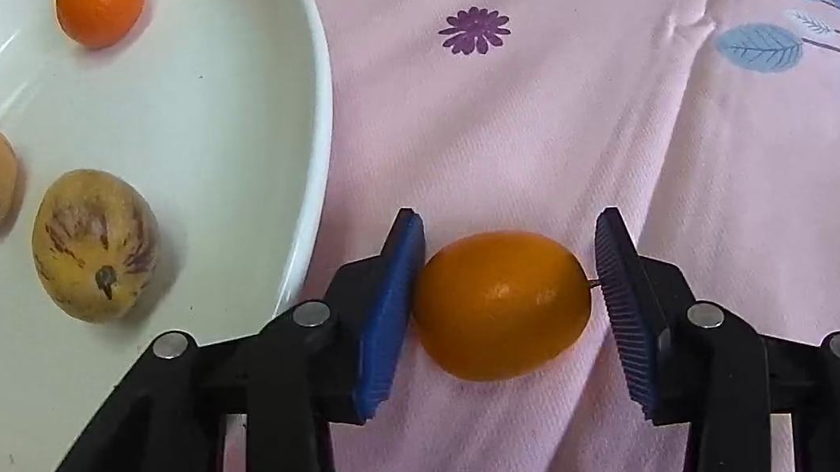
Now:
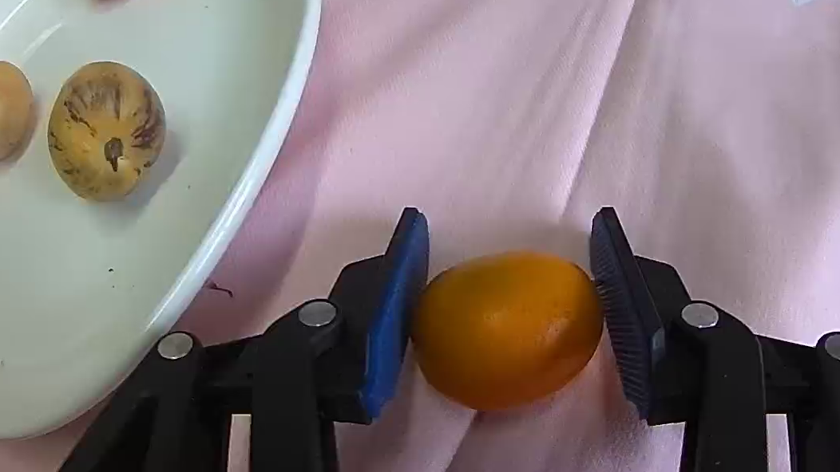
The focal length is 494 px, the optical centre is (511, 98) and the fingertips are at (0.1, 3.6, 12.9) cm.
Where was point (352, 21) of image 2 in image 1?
[367, 109]
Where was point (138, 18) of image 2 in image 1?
[129, 82]
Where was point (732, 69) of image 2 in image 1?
[784, 190]
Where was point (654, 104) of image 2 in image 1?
[702, 232]
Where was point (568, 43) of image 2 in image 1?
[612, 155]
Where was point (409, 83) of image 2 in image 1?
[434, 199]
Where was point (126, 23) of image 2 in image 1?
[116, 87]
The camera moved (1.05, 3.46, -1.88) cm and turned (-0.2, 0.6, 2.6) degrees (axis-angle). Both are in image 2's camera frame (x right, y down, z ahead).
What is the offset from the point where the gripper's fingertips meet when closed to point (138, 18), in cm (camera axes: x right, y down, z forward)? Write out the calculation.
In image 1: (129, 82)
Lens distortion: too large to triangulate
Estimated depth ≈ 16.8 cm
Right of the camera ≈ -16.3 cm
Down from the camera ≈ -3.5 cm
Offset = (right, down, depth) - fingertips = (-16.3, -3.5, 16.8) - (0.1, 3.6, 12.9) = (-16.4, -7.1, 3.9) cm
Between the fingers? no
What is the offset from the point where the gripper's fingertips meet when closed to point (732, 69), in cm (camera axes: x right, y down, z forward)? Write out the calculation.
In image 1: (784, 190)
Lens distortion: too large to triangulate
Estimated depth ≈ 15.7 cm
Right of the camera ≈ 7.6 cm
Down from the camera ≈ -1.0 cm
Offset = (right, down, depth) - fingertips = (7.6, -1.0, 15.7) - (0.1, 3.6, 12.9) = (7.5, -4.6, 2.8) cm
Between the fingers? no
